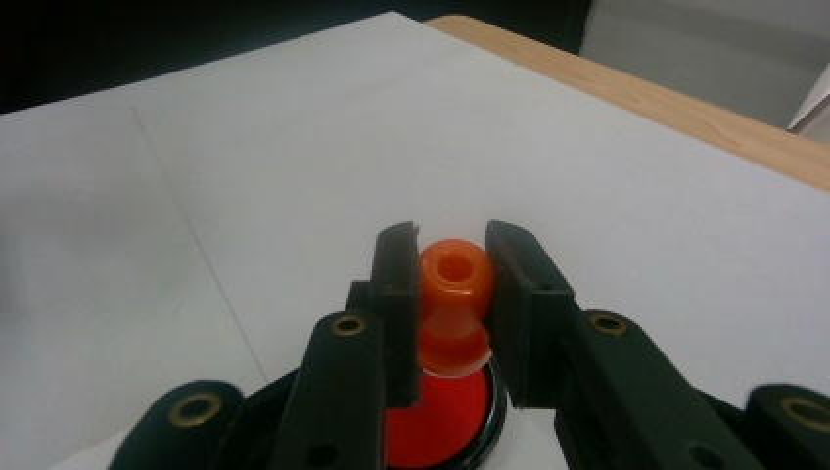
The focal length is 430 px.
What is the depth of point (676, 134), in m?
0.291
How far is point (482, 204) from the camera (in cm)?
24.5
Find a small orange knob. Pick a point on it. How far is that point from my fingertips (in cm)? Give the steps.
Where the fingertips would meet: pixel (447, 259), depth ~ 11.2 cm
Small orange knob: pixel (457, 265), depth ~ 9.4 cm
Forward = object depth - fingertip depth = 9.4 - 11.2 = -1.8 cm
Right of the fingertips ~ 0.1 cm
Down from the fingertips ~ 0.0 cm
Straight-line distance = sqrt(forward**2 + right**2 + down**2) = sqrt((-1.8)**2 + 0.1**2 + 0.0**2) = 1.8 cm
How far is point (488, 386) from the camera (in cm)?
15.4
